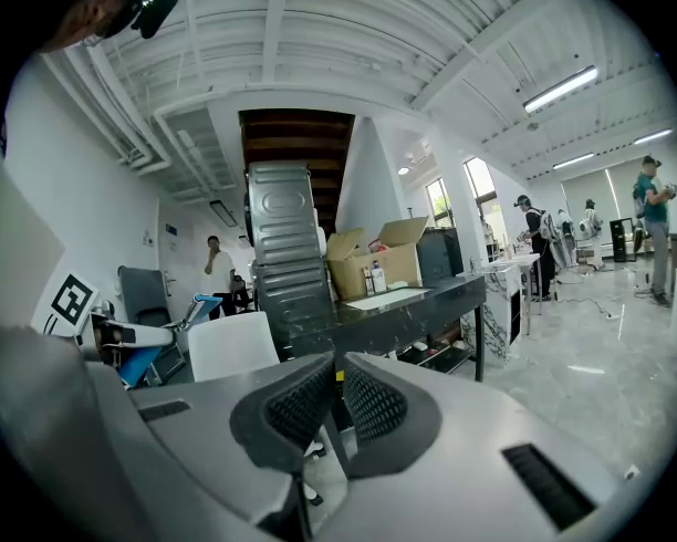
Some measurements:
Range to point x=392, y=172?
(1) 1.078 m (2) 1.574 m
2
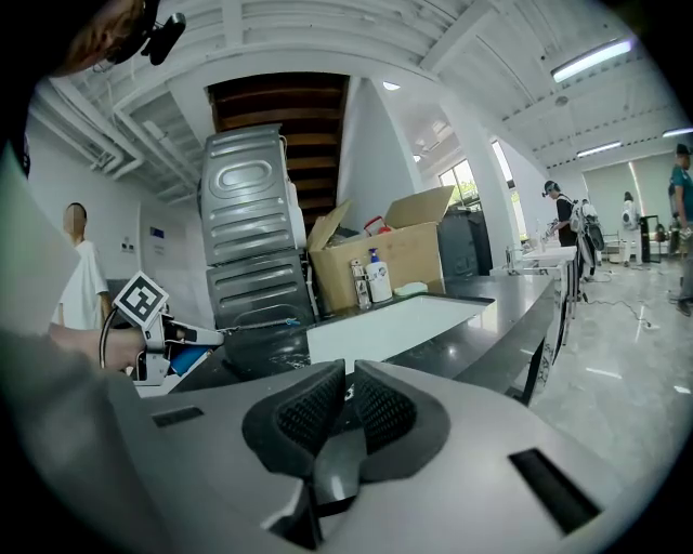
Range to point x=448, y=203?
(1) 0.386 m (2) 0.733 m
2
